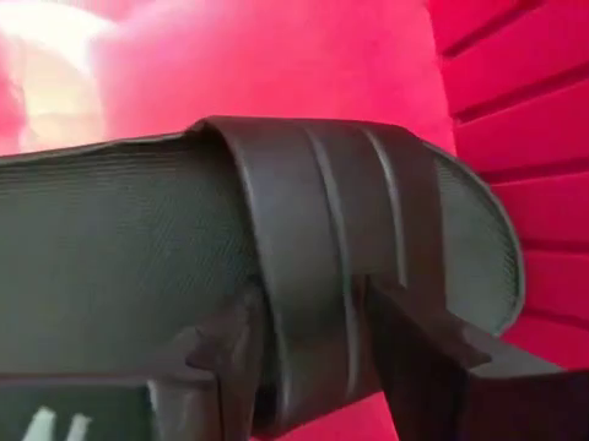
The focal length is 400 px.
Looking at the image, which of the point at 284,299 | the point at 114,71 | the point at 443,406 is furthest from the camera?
the point at 114,71

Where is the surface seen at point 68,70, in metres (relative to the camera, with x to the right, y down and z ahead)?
(-0.089, -0.059, 0.151)

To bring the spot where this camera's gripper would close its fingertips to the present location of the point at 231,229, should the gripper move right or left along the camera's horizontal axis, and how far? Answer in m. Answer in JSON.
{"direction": "left", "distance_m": 0.028}

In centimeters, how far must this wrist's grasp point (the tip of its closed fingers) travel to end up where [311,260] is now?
0.8

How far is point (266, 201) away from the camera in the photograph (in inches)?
4.12

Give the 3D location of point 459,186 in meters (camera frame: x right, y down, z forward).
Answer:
(0.067, -0.014, 0.164)

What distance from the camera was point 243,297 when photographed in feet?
0.28

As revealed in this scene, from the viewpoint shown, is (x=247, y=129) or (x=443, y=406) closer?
(x=443, y=406)

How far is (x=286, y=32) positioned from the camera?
0.584 ft

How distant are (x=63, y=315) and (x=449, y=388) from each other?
4.52 inches

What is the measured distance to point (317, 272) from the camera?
0.360ft

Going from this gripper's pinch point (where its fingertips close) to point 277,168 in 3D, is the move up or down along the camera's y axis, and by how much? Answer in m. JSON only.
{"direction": "up", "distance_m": 0.033}

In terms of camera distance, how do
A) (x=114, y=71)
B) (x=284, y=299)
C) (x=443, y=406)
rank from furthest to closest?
(x=114, y=71), (x=284, y=299), (x=443, y=406)

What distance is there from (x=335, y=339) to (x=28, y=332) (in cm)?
9.5

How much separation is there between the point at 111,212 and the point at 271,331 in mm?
67

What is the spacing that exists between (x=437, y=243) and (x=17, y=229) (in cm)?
13.4

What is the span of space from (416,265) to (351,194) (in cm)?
3.3

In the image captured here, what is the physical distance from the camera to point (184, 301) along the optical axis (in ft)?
0.43

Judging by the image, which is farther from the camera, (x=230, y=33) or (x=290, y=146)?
(x=230, y=33)

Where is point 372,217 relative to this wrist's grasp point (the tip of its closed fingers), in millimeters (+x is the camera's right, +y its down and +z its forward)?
(17, -20, 10)

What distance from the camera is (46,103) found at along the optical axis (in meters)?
0.15

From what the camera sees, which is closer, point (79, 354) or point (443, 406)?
point (443, 406)

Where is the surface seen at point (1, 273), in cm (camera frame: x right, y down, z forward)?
(-9.0, 1.6, 11.8)

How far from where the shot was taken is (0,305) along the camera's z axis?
117mm

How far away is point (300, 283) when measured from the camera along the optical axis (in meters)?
0.11

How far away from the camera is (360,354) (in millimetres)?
117

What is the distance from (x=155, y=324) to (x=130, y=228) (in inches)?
1.29
